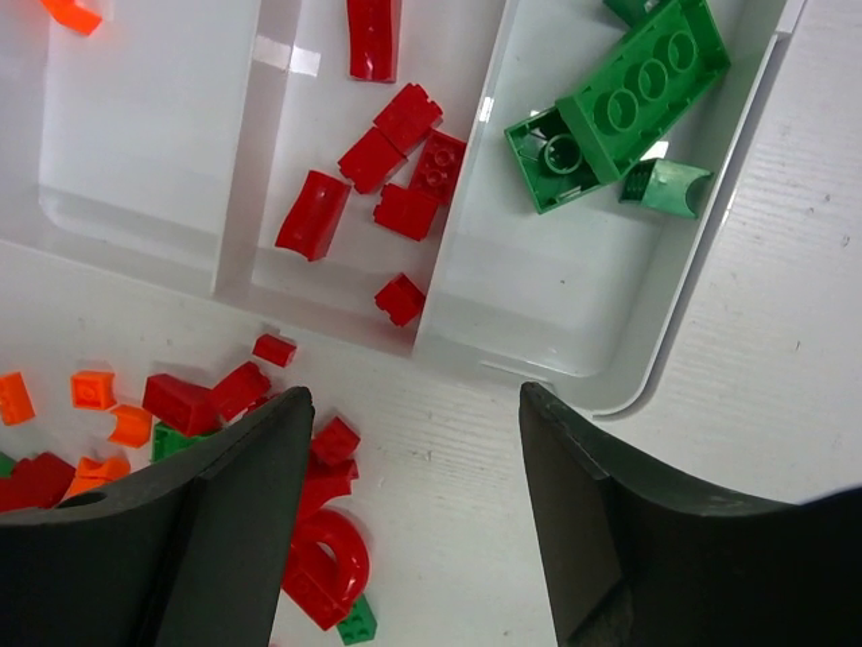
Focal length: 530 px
Someone sees this photo directly on a screen. Which half, left or right, should they look at to find the small orange brick seen at 90,384? left
If this photo were printed on thin paper and held up to a light, would the small orange brick seen at 90,384 look to the left or right of the small green studded brick seen at 663,185 when seen from the back? right
Would it be wrong to say the small green studded brick seen at 663,185 is in the right half of the picture? no
